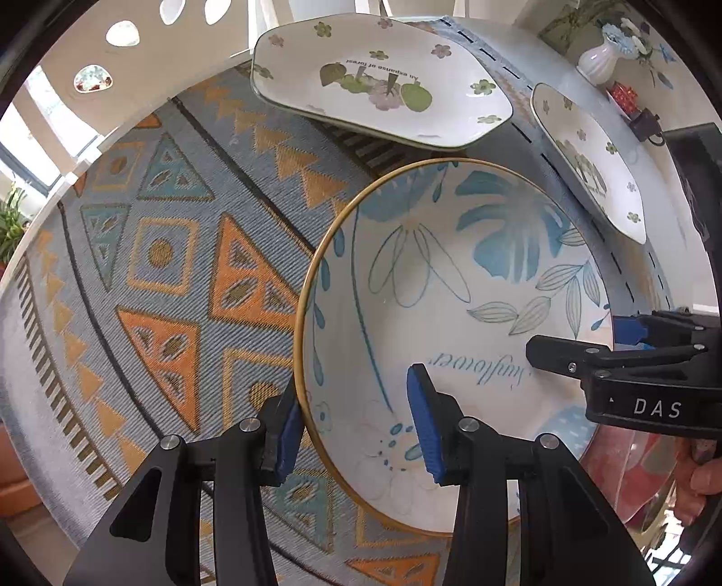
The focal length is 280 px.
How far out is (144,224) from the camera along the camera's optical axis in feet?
0.392

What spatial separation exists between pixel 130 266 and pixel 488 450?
17.9cm

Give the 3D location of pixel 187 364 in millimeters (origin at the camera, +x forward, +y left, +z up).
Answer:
(113, 81, -30)

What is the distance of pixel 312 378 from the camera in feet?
0.317

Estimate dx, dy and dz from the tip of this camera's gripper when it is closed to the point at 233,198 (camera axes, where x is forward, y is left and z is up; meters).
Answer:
(0.001, 0.066, 0.090)

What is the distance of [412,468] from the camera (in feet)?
0.342

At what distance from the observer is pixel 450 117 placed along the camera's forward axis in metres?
0.148

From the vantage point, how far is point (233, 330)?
0.120m

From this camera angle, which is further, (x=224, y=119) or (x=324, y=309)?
(x=224, y=119)

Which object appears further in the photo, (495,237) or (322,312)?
(495,237)

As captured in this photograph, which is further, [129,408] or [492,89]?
[492,89]

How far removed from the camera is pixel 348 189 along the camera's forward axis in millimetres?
145

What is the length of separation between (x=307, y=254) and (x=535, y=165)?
0.716ft

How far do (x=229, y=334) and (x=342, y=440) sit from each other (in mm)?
70

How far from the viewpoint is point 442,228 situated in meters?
0.129

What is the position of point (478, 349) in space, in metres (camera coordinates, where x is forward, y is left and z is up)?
(0.125, -0.058, -0.023)

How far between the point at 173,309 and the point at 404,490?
13.5cm

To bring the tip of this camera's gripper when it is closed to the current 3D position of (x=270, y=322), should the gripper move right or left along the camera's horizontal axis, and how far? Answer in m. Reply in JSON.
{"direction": "left", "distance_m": 0.040}

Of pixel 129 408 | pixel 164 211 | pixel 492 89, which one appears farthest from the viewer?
pixel 492 89

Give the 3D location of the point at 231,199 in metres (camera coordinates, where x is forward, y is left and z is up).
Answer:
(0.131, 0.068, 0.055)

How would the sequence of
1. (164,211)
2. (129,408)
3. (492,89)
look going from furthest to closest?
(492,89) > (164,211) > (129,408)

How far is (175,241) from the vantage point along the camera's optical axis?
122mm

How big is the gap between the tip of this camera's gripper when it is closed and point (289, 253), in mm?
67

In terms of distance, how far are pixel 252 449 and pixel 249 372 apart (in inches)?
2.19

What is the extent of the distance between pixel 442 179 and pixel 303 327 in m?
0.097

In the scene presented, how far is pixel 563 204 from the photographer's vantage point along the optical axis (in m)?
0.191

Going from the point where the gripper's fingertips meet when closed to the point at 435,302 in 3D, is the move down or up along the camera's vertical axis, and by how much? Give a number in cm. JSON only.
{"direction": "up", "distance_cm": 3.5}
